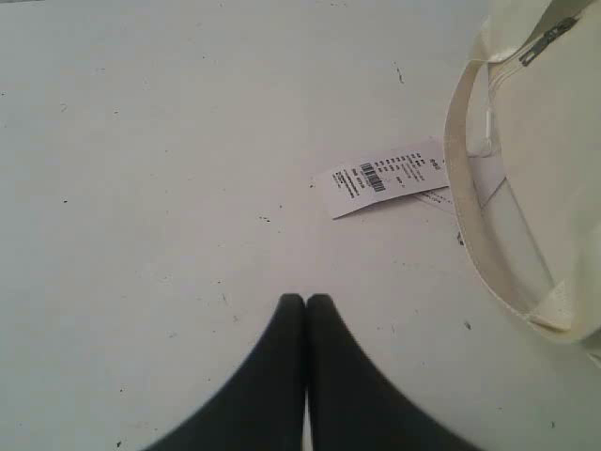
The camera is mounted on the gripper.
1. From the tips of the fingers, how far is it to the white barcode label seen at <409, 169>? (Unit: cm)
Around 25.9 centimetres, I'd say.
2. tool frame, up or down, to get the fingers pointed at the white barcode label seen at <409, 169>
The gripper should go down.
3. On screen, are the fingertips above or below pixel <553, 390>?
The fingertips appear above pixel <553, 390> in the picture.
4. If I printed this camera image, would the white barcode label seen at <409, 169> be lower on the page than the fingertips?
No.
